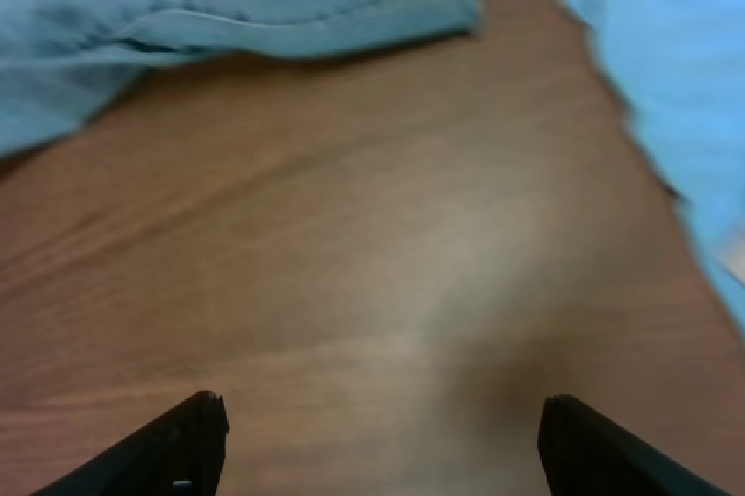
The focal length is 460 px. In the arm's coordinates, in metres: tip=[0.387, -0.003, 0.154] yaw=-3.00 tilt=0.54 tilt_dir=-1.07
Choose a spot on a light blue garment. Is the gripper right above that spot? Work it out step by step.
Light blue garment: pixel (41, 58)
Where the gripper would land: (443, 336)
Offset right in the picture: about -0.263 m
Offset up in the picture: about 0.176 m
Picture right, in the arm's axes = (cos(yaw), sin(yaw)) = (cos(-3.00), sin(-3.00)) = (-0.990, -0.141)
Picture up, in the arm's axes = (-sin(yaw), cos(yaw)) = (0.141, -0.990)
Move = offset right * picture right + offset up * picture up = -0.263 * (-0.990, -0.141) + 0.176 * (0.141, -0.990) = (0.285, -0.137) m
New position = tip + move = (0.387, -0.003) + (0.285, -0.137) = (0.672, -0.140) m
Distance to move = sqrt(0.285^2 + (-0.137)^2) = 0.316 m
Lined up (within 0.02 m)? 0.316 >= 0.02, so no
